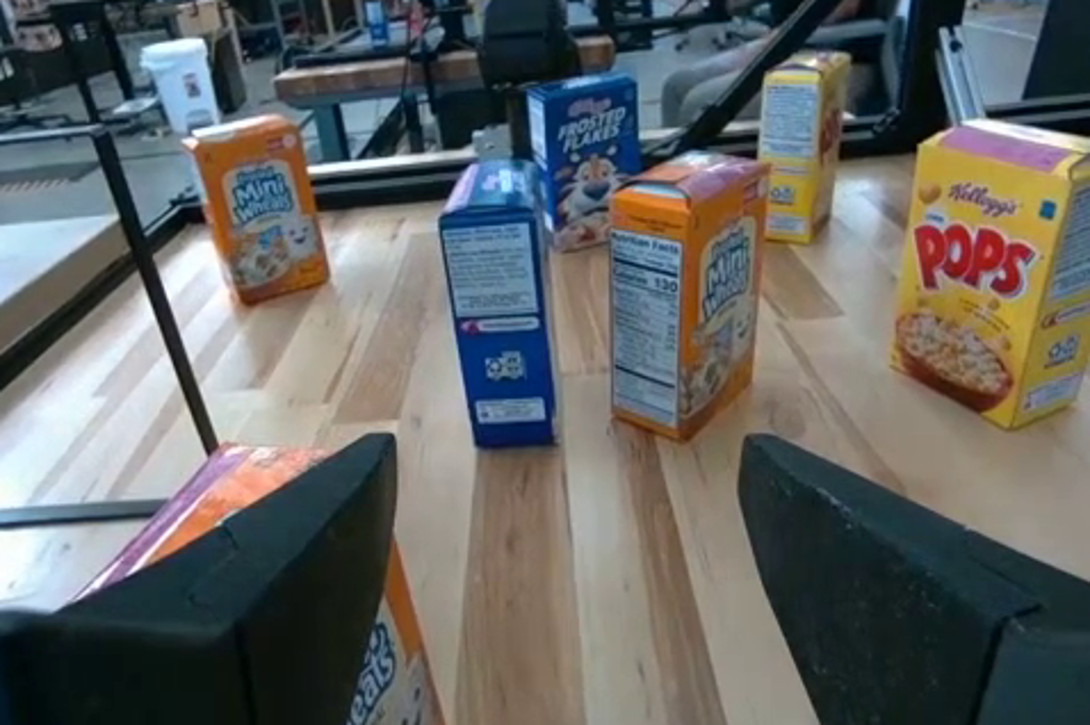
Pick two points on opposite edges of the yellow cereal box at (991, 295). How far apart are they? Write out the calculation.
Real size: about 12.9 cm
Endpoints: (961, 403), (1039, 131)
Size in pixels = sqrt((1039 - 961)^2 + (403 - 131)^2) = 283 px
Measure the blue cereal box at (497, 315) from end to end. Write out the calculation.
Real size: about 13.7 cm
Endpoints: (487, 163), (507, 445)
Size in pixels = sqrt((507 - 487)^2 + (445 - 163)^2) = 283 px
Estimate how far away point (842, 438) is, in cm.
35.0
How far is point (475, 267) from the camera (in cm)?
32.3
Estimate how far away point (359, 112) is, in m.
2.089
